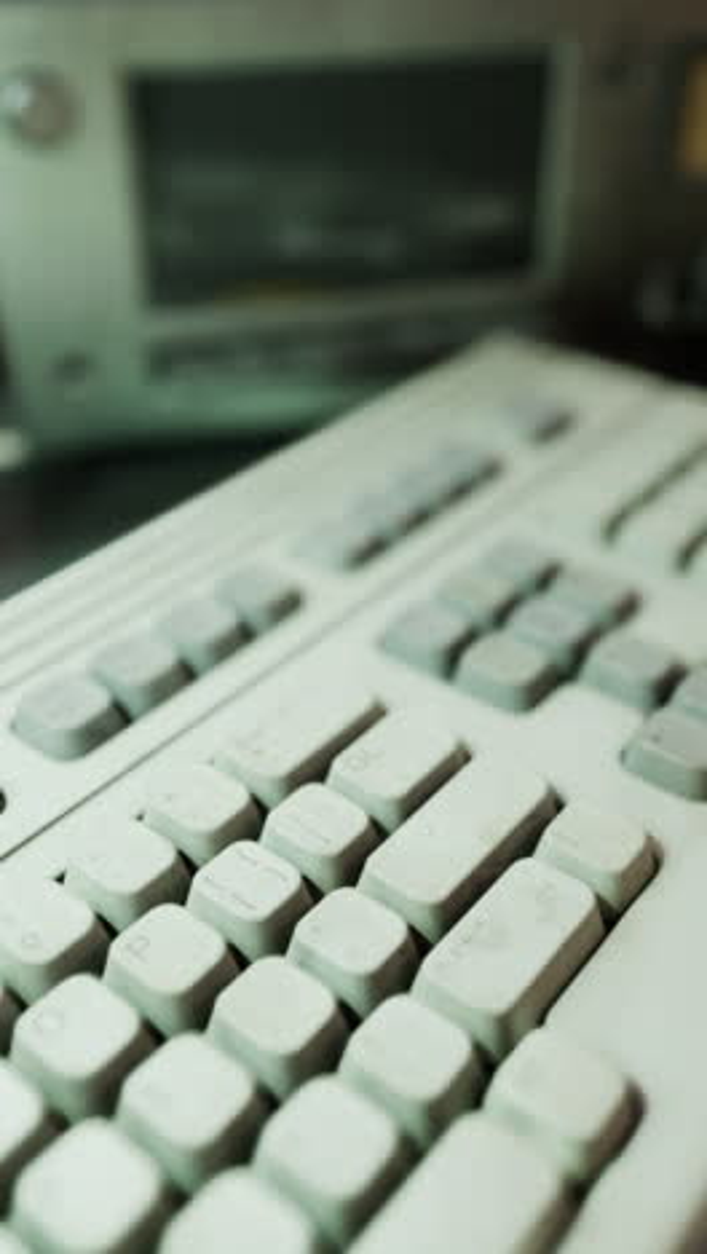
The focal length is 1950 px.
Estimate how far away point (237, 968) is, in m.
0.304
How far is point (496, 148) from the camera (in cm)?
47.2
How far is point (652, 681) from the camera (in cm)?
35.4
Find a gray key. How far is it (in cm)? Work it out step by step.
Position in the image: (512, 955)
Opposite edges: (453, 1019), (577, 880)
Size in the image = √((577 − 453)² + (1019 − 880)²) = 186 px
Real size ≈ 2.9 cm
Distance = focal length × real size / size in the image = 1950 × 2.9 / 186 = 30.4 cm
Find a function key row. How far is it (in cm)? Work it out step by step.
Position in the image: (153, 663)
Opposite edges: (25, 740), (290, 580)
Size in the image = √((290 − 25)² + (740 − 580)²) = 310 px
Real size ≈ 5.6 cm
Distance = focal length × real size / size in the image = 1950 × 5.6 / 310 = 35.2 cm
